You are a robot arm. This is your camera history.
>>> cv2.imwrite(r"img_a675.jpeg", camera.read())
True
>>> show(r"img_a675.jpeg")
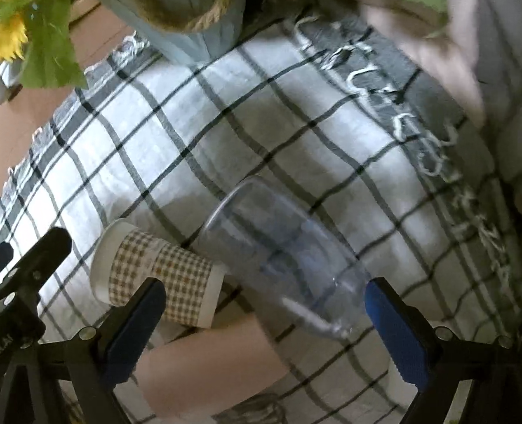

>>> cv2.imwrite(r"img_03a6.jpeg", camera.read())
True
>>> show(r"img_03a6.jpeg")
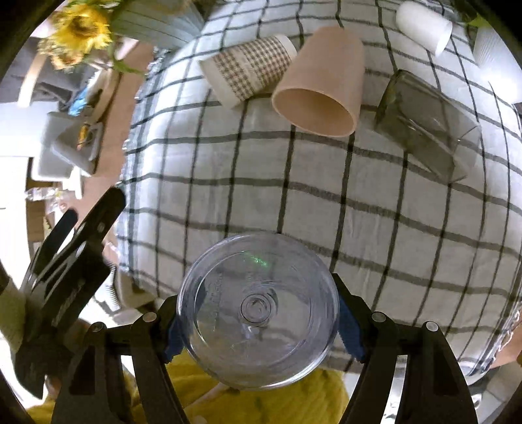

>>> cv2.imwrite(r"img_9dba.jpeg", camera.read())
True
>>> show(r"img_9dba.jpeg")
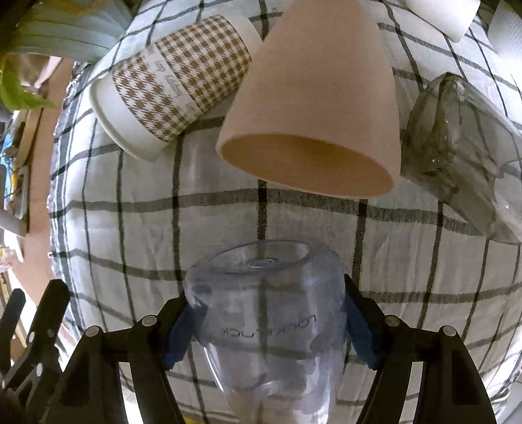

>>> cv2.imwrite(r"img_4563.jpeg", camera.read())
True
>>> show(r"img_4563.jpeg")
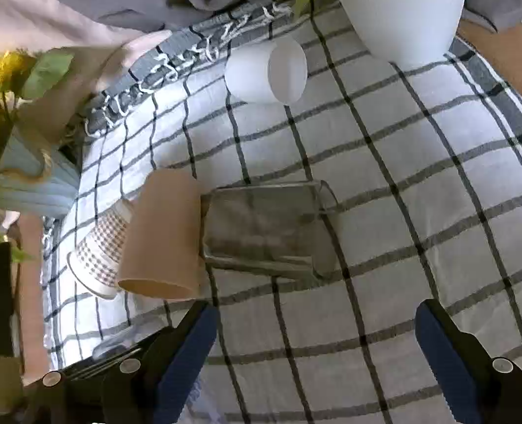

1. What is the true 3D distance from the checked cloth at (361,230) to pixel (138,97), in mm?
About 395 mm.
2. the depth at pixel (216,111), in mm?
About 343 mm.
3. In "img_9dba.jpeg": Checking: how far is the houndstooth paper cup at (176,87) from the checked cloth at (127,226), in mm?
About 117 mm.
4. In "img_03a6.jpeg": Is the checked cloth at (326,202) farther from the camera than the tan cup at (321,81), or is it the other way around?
The checked cloth.
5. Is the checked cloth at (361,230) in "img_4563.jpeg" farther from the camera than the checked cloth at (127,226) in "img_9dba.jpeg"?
Yep.
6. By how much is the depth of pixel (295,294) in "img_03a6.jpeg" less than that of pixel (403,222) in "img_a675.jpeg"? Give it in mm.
121 mm.
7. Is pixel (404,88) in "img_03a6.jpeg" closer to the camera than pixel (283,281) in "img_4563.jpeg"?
Yep.
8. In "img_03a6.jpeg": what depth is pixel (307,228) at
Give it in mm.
About 193 mm.
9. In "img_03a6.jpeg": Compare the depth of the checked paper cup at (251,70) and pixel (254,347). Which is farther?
The checked paper cup at (251,70).
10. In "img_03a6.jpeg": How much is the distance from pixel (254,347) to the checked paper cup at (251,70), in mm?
About 216 mm.
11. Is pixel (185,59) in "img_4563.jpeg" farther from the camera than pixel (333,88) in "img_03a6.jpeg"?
Yep.
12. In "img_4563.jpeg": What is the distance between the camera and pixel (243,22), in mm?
About 363 mm.
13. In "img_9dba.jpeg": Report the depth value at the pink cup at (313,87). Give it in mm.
About 55 mm.
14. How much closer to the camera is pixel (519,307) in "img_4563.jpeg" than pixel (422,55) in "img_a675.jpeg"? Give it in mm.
26 mm.
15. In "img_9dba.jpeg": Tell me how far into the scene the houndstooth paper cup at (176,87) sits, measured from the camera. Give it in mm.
About 88 mm.
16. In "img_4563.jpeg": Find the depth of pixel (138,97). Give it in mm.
About 429 mm.
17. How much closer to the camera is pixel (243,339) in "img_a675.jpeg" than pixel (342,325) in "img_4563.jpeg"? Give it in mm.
46 mm.
